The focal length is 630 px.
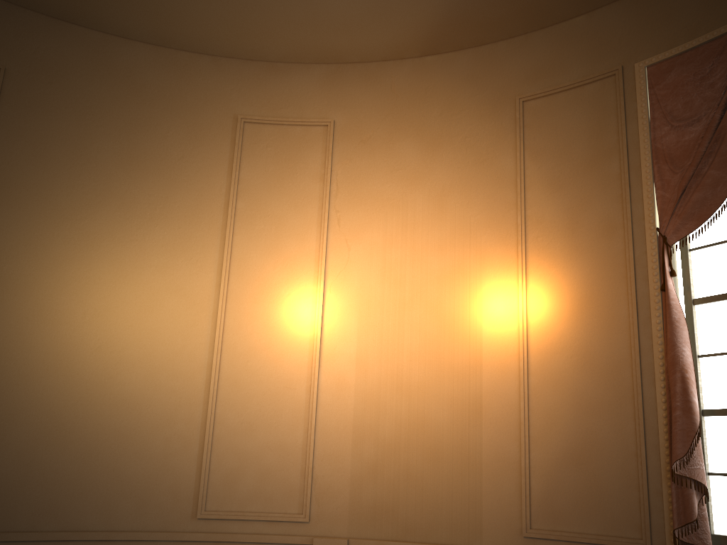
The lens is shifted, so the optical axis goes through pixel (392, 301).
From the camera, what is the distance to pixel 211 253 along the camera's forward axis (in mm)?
4372

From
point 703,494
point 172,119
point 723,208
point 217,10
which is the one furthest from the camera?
point 172,119

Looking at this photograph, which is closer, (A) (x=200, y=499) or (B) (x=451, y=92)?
(A) (x=200, y=499)

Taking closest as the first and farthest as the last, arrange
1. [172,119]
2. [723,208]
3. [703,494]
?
[703,494] < [723,208] < [172,119]

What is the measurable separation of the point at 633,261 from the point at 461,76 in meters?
1.88

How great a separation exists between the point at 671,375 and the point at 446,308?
57.0 inches

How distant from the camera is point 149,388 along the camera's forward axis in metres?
4.09

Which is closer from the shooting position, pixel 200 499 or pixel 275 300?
pixel 200 499

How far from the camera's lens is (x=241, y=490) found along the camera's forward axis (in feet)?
13.2

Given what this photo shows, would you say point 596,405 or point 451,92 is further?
point 451,92

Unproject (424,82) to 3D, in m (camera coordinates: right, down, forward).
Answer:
(0.24, -1.60, 4.59)

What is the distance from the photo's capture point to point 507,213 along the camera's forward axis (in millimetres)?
4115

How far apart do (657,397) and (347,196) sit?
2429 millimetres

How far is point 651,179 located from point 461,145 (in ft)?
4.31

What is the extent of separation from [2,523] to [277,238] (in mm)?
2399

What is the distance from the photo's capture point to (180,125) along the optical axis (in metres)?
4.54

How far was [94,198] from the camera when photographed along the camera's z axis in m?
4.24

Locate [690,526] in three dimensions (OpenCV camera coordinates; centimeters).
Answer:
(148, 112, 312)

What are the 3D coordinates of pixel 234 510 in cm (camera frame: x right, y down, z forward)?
(-100, 133, 400)

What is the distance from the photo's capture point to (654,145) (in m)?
3.66

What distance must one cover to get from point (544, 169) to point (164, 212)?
2.60m

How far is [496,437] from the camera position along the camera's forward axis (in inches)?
150

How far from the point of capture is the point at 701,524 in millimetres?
3118
